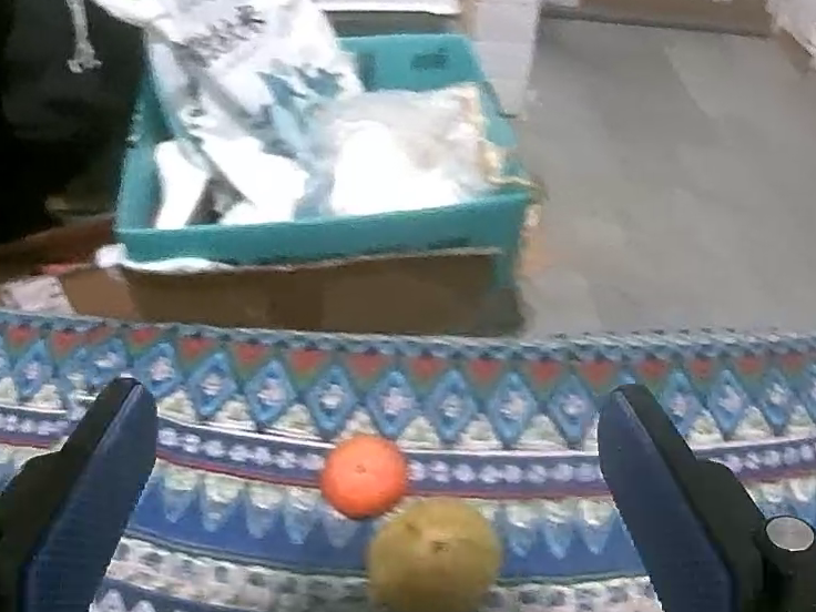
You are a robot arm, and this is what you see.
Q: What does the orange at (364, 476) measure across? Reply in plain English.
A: Looks like 44 millimetres.
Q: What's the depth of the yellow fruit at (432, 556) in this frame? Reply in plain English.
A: Around 271 millimetres.
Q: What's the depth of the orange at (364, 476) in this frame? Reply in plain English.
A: Its depth is about 328 millimetres.
